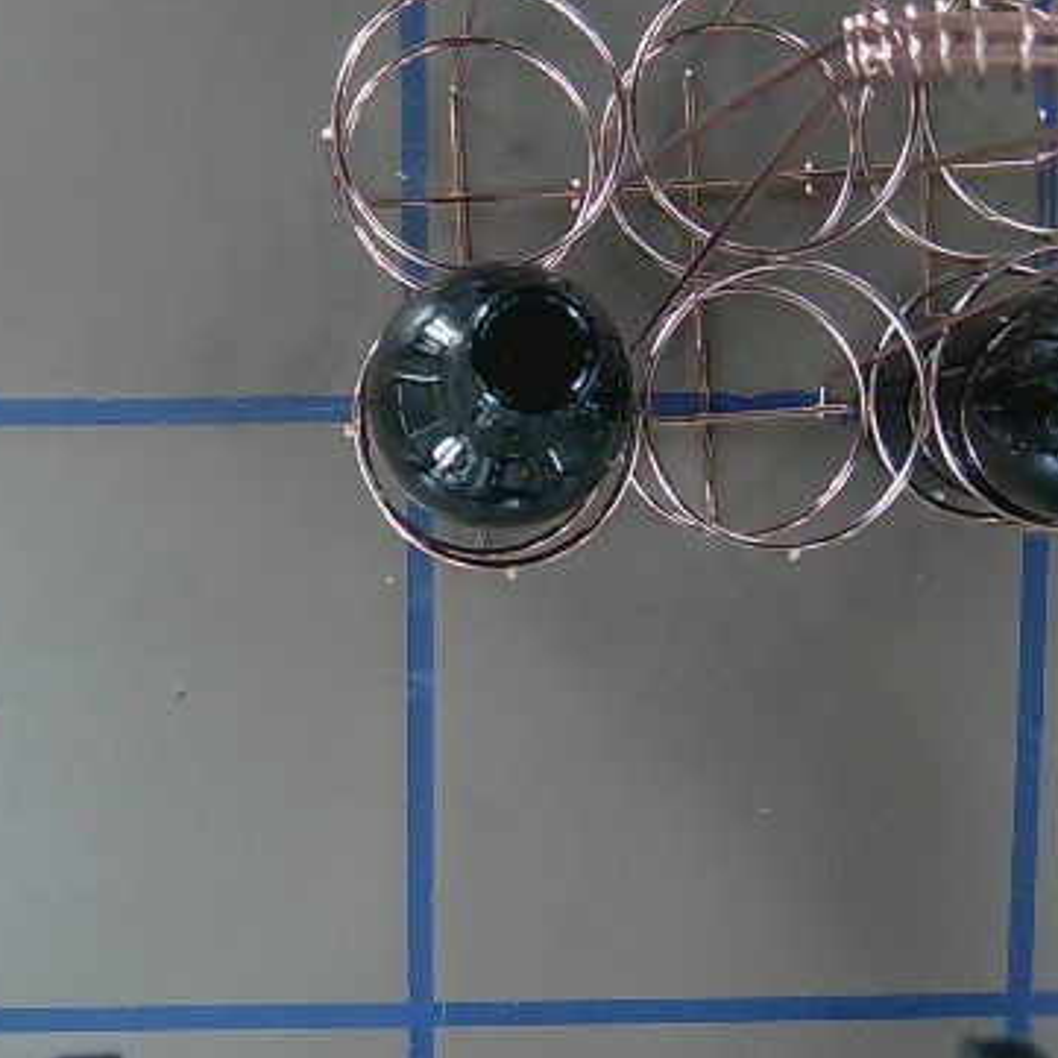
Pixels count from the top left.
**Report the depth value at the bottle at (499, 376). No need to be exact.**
10 inches

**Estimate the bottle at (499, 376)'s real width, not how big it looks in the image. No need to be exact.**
3 inches

